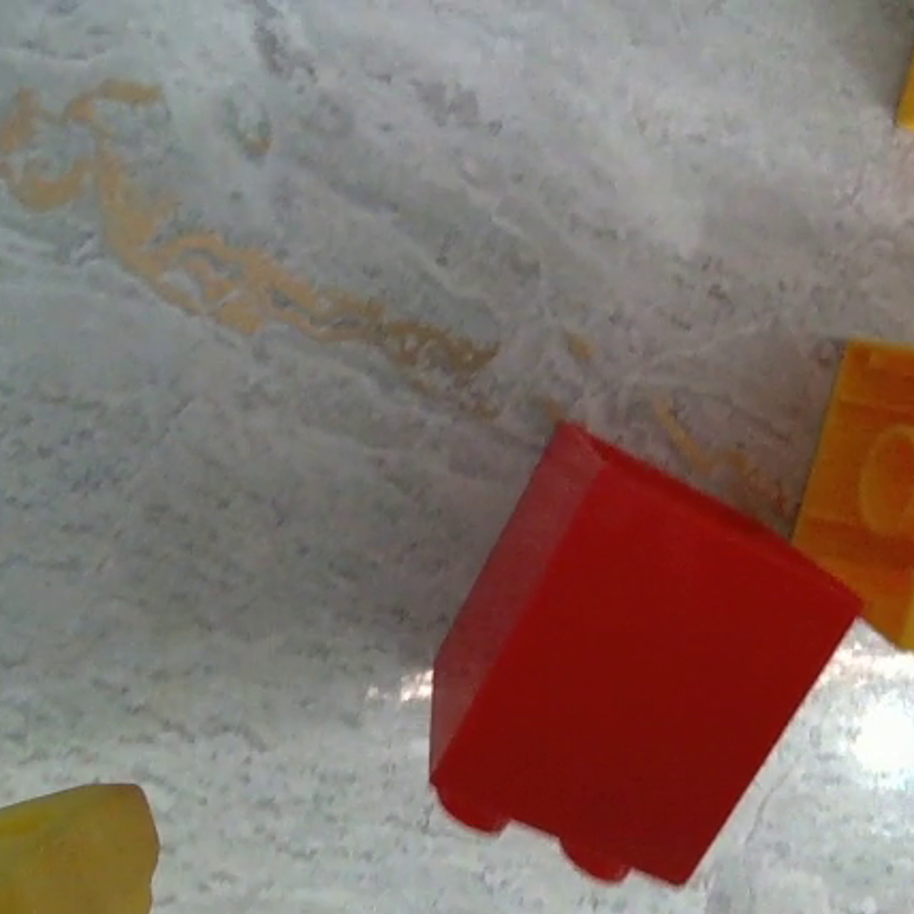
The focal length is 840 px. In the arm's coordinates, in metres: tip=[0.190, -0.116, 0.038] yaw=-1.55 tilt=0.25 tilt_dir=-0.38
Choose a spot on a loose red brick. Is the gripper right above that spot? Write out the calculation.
Loose red brick: pixel (633, 663)
Going straight down, the gripper lands at: (536, 829)
Error right in the image ≈ 0.009 m
Error up in the image ≈ 0.021 m
Image right, in the arm's axes = (cos(yaw), sin(yaw)) = (cos(-1.55), sin(-1.55)) = (0.021, -1.000)
Image up, in the arm's axes = (-sin(yaw), cos(yaw)) = (1.000, 0.021)
Move = error right × image right + error up × image up = 0.009 × (0.021, -1.000) + 0.021 × (1.000, 0.021) = (0.021, -0.009) m
Target = tip + move = (0.190, -0.116) + (0.021, -0.009) = (0.211, -0.125) m
Length of the move = √(0.021² + (-0.009)²) = 0.023 m
Lined up (within 0.02 m)? 0.023 ≥ 0.02, so no
